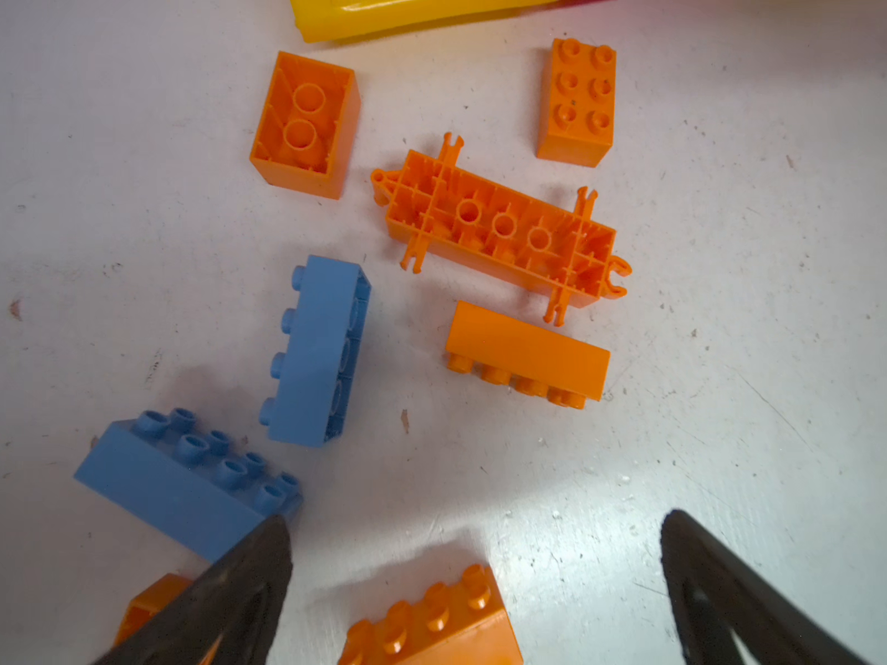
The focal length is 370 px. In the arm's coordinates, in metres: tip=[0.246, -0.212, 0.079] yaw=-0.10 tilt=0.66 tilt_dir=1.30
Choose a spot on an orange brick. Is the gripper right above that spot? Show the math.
Orange brick: at (436, 622)
Going straight down, the gripper lands at: (445, 482)
Gap right in the picture ≈ -0.005 m
Gap up in the picture ≈ -0.039 m
Picture right, in the arm's axes = (cos(yaw), sin(yaw)) = (cos(-0.10), sin(-0.10)) = (0.995, -0.100)
Picture up, in the arm's axes = (-sin(yaw), cos(yaw)) = (0.100, 0.995)
Move = gap right * picture right + gap up * picture up = -0.005 * (0.995, -0.100) + (-0.039) * (0.100, 0.995) = (-0.009, -0.038) m
New position = tip + move = (0.246, -0.212) + (-0.009, -0.038) = (0.237, -0.250) m
Length of the move = sqrt((-0.009)^2 + (-0.038)^2) = 0.039 m
Lined up (within 0.02 m)? 0.039 >= 0.02, so no
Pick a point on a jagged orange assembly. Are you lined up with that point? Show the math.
Jagged orange assembly: at (502, 228)
Going straight down, the gripper lands at: (445, 482)
Gap right in the picture ≈ 0.023 m
Gap up in the picture ≈ 0.103 m
Picture right, in the arm's axes = (cos(yaw), sin(yaw)) = (cos(-0.10), sin(-0.10)) = (0.995, -0.100)
Picture up, in the arm's axes = (-sin(yaw), cos(yaw)) = (0.100, 0.995)
Move = gap right * picture right + gap up * picture up = 0.023 * (0.995, -0.100) + 0.103 * (0.100, 0.995) = (0.033, 0.100) m
New position = tip + move = (0.246, -0.212) + (0.033, 0.100) = (0.279, -0.112) m
Length of the move = sqrt(0.033^2 + 0.100^2) = 0.105 m
Lined up (within 0.02 m)? 0.105 >= 0.02, so no
